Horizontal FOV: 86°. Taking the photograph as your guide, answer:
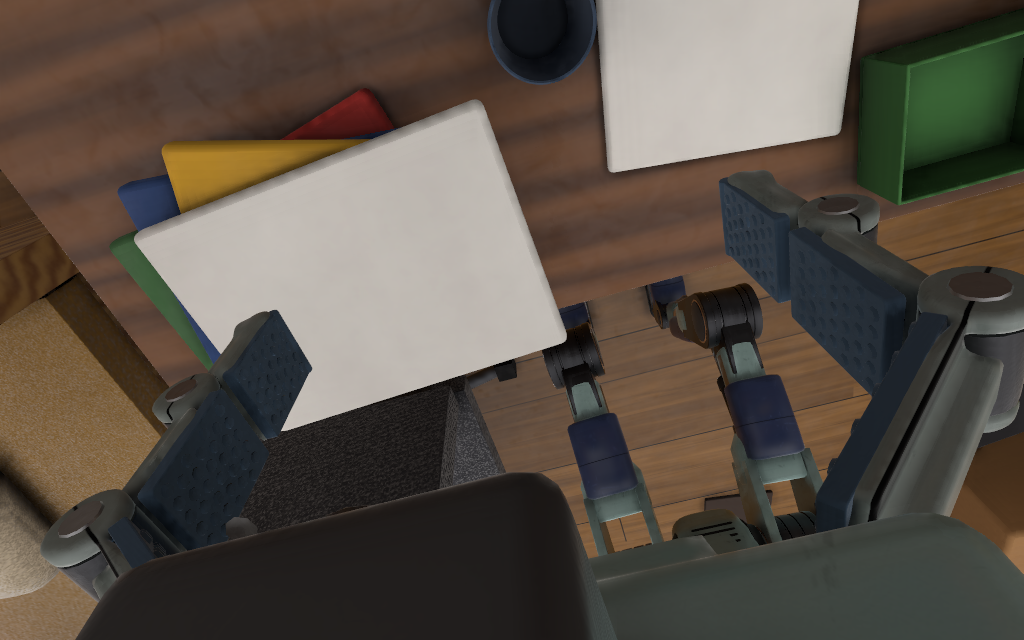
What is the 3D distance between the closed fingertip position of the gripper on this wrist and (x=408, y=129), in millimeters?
232

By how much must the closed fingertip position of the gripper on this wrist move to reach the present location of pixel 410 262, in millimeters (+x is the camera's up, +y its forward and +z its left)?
(30, 237, 72)

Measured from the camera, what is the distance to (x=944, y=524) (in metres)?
0.045

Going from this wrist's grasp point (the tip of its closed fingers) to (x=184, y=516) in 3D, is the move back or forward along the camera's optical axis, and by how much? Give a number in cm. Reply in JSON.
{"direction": "back", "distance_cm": 5.5}

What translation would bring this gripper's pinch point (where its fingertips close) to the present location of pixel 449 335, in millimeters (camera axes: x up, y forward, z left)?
(-25, 271, 46)

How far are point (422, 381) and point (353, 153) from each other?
19.2 centimetres

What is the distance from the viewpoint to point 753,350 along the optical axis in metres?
0.895

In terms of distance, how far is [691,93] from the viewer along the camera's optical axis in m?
0.448

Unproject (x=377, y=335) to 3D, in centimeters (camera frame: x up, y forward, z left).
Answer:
(-1.2, 44.0, 10.8)

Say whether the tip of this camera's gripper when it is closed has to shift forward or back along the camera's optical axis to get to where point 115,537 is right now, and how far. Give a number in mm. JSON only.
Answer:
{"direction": "back", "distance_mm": 70}

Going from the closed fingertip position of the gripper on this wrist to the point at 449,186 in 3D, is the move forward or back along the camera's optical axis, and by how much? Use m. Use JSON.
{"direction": "forward", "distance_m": 0.209}

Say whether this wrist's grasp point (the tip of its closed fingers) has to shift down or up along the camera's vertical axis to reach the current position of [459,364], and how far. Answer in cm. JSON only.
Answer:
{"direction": "down", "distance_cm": 4.9}

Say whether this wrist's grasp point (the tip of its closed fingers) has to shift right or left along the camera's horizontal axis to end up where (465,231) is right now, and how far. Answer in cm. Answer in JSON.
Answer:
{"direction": "left", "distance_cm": 3.0}

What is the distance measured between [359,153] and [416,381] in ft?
0.626

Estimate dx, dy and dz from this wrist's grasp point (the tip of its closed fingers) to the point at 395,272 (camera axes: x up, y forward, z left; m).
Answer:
(0.023, 0.241, 0.083)

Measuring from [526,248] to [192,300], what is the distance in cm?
25.7

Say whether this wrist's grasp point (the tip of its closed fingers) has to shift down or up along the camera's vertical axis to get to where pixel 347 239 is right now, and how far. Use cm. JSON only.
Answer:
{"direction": "up", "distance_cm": 4.6}

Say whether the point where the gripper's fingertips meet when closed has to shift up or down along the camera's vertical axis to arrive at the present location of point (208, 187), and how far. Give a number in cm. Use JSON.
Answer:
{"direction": "up", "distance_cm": 8.2}

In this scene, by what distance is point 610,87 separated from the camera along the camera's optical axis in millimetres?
444

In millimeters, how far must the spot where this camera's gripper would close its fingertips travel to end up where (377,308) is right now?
275
